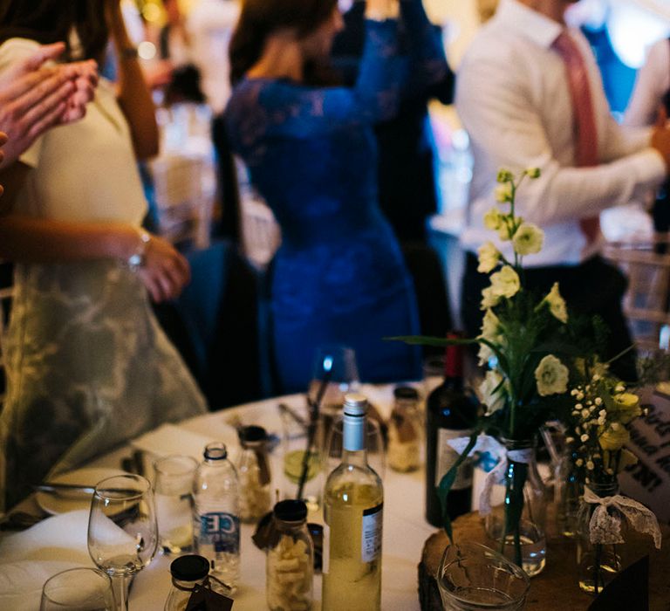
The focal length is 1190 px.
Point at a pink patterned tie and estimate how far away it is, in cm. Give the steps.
Location: (580, 117)
Edge pixels: (564, 30), (594, 239)
Size in the image = √((594 − 564)² + (239 − 30)²) = 211 px
True size ≈ 45.0 cm
Distance = focal length × true size ÷ size in the image = 1190 × 45.0 ÷ 211 = 253.8 cm
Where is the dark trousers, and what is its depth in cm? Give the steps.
Location: (577, 296)
Edge pixels: (464, 277), (623, 313)
Size in the image = √((623 − 464)² + (313 − 277)²) = 163 px
True size ≈ 36.1 cm
Distance = focal length × true size ÷ size in the image = 1190 × 36.1 ÷ 163 = 263.6 cm
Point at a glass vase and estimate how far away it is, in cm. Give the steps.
Location: (521, 510)
Edge pixels: (521, 440), (529, 576)
Size in the image = √((529 − 521)² + (576 − 440)²) = 136 px
True size ≈ 19.3 cm
Distance = focal length × true size ÷ size in the image = 1190 × 19.3 ÷ 136 = 168.9 cm
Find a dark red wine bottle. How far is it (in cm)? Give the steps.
Location: (445, 428)
Edge pixels: (440, 525), (454, 346)
Size in the image = √((454 − 440)² + (525 − 346)²) = 180 px
True size ≈ 27.9 cm
Distance = focal length × true size ÷ size in the image = 1190 × 27.9 ÷ 180 = 184.4 cm
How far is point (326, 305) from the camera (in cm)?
281.6
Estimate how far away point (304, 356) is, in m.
2.850
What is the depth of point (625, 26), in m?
2.984
